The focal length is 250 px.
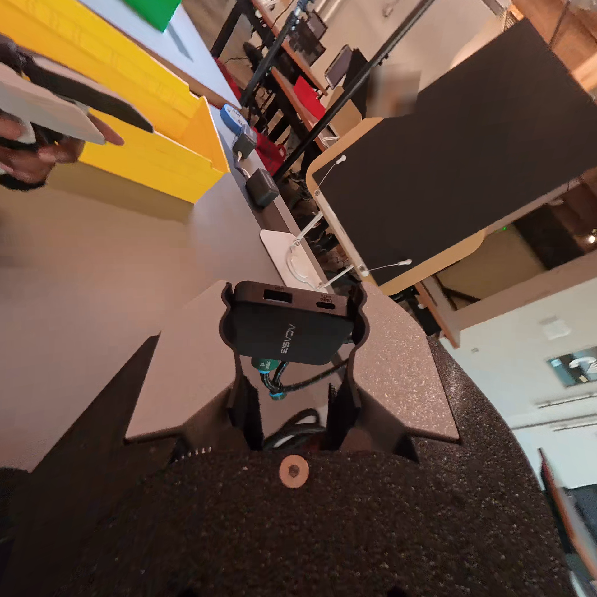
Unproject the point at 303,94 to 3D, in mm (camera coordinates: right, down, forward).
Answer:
(38, -1629, 1999)

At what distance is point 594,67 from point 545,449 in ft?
15.247

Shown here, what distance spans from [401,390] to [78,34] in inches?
24.71

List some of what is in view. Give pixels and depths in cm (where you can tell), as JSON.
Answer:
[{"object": "blue tape roll", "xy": [231, 118], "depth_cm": 74.7}, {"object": "braided black cable", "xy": [310, 381]}, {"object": "black switch box", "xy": [290, 332], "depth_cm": 12.9}, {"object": "green HDMI plug", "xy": [265, 365], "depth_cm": 15.6}]

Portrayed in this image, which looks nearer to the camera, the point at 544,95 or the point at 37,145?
the point at 37,145

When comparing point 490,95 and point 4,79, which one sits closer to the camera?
point 4,79

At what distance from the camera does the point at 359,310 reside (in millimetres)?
103

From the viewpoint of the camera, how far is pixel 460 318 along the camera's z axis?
4694 millimetres

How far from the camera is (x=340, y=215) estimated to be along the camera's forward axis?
0.531 meters

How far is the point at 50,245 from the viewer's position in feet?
0.908

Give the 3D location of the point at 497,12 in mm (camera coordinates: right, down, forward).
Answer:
(2661, -3810, 3342)

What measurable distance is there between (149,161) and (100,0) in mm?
490

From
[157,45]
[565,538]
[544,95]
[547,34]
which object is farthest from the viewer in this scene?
[547,34]

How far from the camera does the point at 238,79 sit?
320.0 cm

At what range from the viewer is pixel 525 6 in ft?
10.614

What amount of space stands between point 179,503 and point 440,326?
1.769m

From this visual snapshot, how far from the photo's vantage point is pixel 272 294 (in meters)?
0.120

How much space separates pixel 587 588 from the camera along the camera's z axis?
138.5cm
